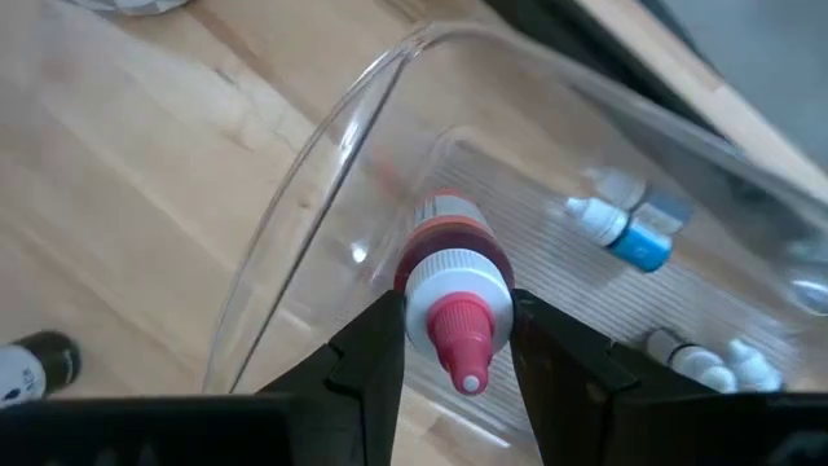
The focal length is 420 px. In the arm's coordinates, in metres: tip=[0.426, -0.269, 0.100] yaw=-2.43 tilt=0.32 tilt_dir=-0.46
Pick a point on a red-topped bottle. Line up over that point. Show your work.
Red-topped bottle: at (450, 291)
Spot straight below the gripper: (457, 305)
Offset right in the picture ≈ -0.001 m
Offset up in the picture ≈ 0.006 m
Picture right, in the arm's axes = (cos(yaw), sin(yaw)) = (cos(-2.43), sin(-2.43)) = (-0.757, -0.653)
Picture up, in the arm's axes = (-sin(yaw), cos(yaw)) = (0.653, -0.757)
Move = offset right * picture right + offset up * picture up = -0.001 * (-0.757, -0.653) + 0.006 * (0.653, -0.757) = (0.005, -0.004) m
New position = tip + move = (0.426, -0.269) + (0.005, -0.004) = (0.431, -0.273) m
Length of the move = sqrt(0.005^2 + (-0.004)^2) = 0.006 m
Lined up before moving (within 0.02 m)? 0.006 < 0.02, so yes
